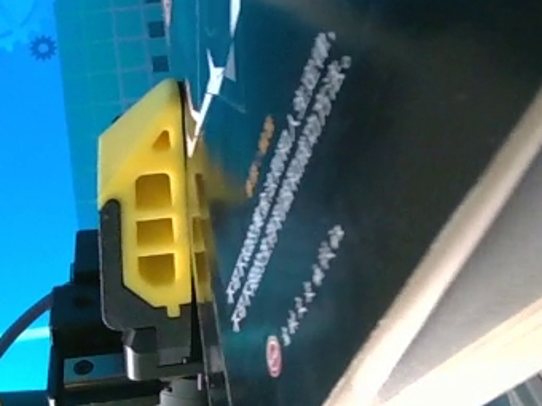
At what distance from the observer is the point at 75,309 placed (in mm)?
214

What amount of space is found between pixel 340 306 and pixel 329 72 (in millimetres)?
31

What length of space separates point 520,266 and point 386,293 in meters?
0.01

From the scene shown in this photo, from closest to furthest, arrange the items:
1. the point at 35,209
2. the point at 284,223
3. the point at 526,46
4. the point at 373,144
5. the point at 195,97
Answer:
1. the point at 526,46
2. the point at 373,144
3. the point at 284,223
4. the point at 195,97
5. the point at 35,209

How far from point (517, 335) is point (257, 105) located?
0.06 meters

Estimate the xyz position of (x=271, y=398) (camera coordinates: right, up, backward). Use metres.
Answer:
(0.000, -0.032, -0.103)

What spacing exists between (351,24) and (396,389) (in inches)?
1.82

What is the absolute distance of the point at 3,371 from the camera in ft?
2.25

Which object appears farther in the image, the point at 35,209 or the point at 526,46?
the point at 35,209

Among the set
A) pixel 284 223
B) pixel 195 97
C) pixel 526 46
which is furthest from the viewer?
pixel 195 97

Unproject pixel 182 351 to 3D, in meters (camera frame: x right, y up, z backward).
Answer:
(-0.026, -0.044, -0.190)

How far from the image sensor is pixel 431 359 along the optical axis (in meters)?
0.07

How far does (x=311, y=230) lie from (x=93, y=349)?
145 millimetres

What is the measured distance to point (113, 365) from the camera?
0.20 metres

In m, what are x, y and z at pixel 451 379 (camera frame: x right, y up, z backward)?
(0.022, -0.021, -0.076)

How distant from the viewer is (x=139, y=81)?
74.3 cm

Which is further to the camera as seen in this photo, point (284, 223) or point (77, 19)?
point (77, 19)

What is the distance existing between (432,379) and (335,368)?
12 millimetres

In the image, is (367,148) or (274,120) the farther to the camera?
(274,120)

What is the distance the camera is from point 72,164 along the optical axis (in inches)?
28.97

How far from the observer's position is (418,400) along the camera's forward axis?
0.08m

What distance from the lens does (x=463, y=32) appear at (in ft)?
0.19

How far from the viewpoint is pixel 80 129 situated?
73.7 cm
